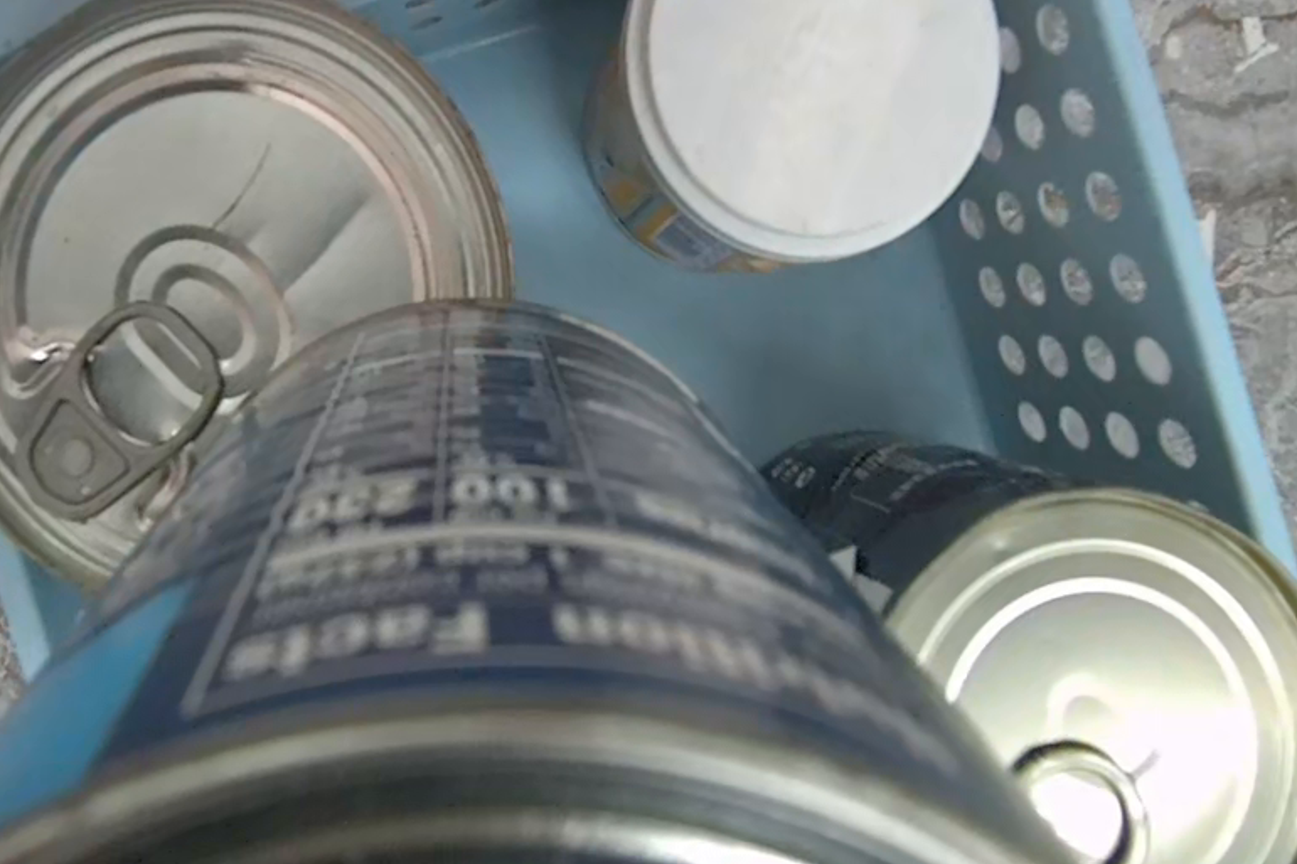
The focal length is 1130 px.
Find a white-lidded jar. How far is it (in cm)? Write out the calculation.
Pixel: (790, 110)
Edge pixels: (629, 6), (979, 145)
Apparent size = √((979 - 629)² + (145 - 6)²) = 377 px
Physical size ≈ 6.4 cm
Depth = focal length × physical size / apparent size = 1130 × 6.4 / 377 = 19.2 cm
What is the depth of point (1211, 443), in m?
0.20
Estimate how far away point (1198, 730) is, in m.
0.17
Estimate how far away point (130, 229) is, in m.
0.16
